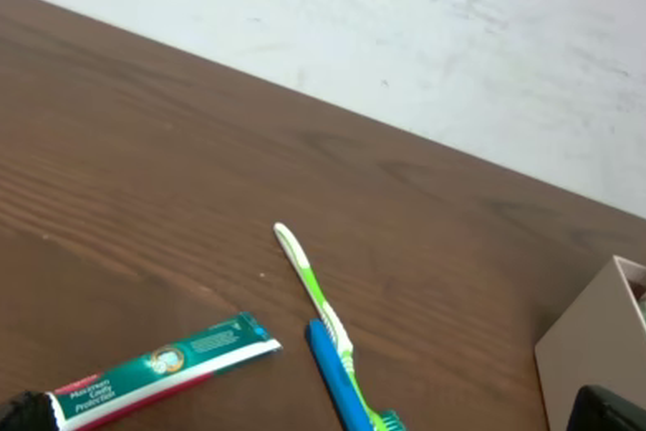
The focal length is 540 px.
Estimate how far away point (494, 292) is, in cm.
42.1
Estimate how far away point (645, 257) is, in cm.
55.0
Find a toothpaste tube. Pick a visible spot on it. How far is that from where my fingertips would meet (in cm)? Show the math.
Where the fingertips would meet: at (296, 417), depth: about 9.5 cm
Toothpaste tube: at (95, 400), depth: about 23.1 cm
Ahead = object depth - fingertip depth = 23.1 - 9.5 = 13.6 cm
Right of the fingertips: about -8.8 cm
Down from the fingertips: about 4.1 cm
Distance = sqrt(ahead^2 + right^2 + down^2) = sqrt(13.6^2 + (-8.8)^2 + 4.1^2) = 16.7 cm
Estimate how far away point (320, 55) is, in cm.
57.7
